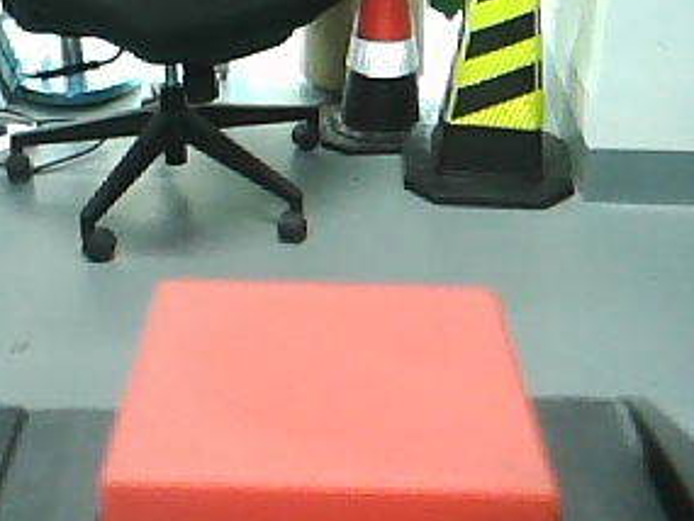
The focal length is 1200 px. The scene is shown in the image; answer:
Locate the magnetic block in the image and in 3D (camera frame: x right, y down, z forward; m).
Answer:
[322, 510], at (-0.002, 0.016, 0.081)

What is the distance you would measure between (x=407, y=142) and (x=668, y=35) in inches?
22.54

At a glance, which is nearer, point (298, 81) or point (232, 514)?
point (232, 514)

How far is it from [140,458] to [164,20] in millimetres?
1842

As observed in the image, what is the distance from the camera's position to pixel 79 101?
2685 millimetres

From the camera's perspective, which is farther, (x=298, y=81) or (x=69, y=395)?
(x=298, y=81)

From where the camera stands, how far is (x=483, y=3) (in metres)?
2.19

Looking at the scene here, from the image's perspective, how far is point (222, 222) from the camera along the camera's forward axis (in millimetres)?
2235

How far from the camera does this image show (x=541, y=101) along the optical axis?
227.6cm

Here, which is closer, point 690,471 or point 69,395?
point 690,471

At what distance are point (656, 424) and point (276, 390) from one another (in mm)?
36

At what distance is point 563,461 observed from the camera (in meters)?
0.10

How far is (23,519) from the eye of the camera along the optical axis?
95 millimetres

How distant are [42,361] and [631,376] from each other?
89.0 centimetres

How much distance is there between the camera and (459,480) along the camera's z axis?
84 mm

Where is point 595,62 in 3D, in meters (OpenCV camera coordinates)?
(0.457, -0.366, 2.197)

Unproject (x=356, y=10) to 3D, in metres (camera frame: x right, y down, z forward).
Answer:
(0.023, -0.547, 2.583)

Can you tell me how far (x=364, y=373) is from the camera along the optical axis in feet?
0.30
